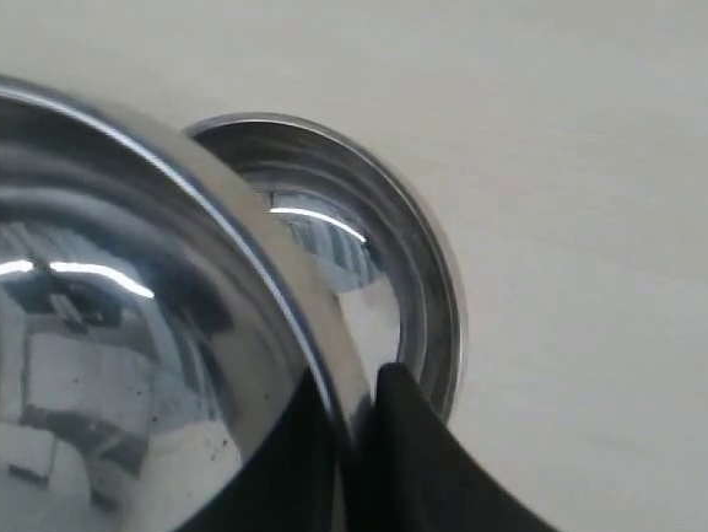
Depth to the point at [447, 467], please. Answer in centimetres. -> It's 8.1 cm away.
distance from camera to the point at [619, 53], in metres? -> Close to 0.211 m.
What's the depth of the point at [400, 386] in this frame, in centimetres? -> I'd say 10.6 cm.
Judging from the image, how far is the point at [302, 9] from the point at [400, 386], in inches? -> It comes to 7.8 in.
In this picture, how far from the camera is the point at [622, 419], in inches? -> It's roughly 8.5 in from the lens.
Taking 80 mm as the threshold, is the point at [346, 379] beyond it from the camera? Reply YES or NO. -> YES
